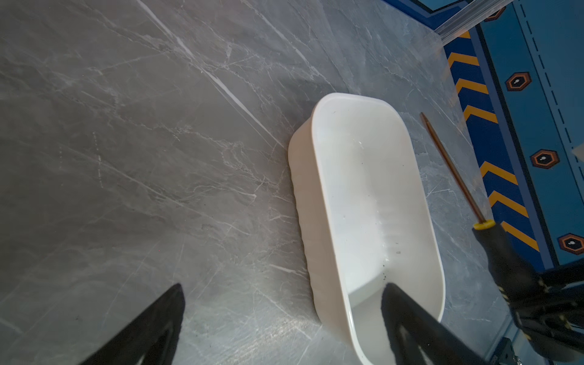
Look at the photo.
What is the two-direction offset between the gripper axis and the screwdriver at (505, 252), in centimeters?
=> 17.5 cm right; 3.3 cm down
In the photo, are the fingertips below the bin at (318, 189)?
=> yes
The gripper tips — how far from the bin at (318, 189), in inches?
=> 4.2 in
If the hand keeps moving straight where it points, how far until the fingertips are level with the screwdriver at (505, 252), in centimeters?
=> 5.6 cm
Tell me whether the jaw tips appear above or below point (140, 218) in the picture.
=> below
